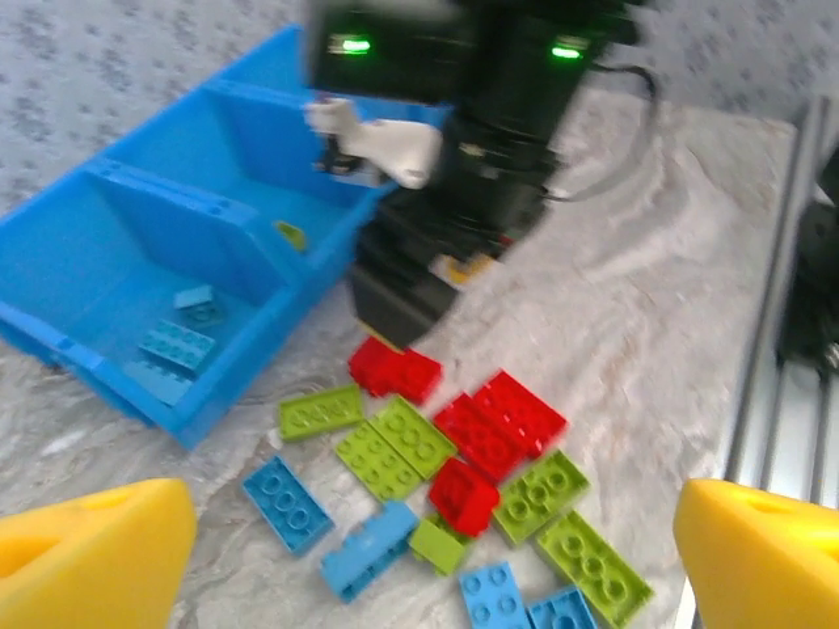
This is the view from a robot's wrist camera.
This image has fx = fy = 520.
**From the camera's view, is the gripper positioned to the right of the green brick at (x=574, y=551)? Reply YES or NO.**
NO

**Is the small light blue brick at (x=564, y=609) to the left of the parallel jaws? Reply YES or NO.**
NO

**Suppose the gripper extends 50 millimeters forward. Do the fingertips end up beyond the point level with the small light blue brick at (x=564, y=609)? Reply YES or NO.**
NO

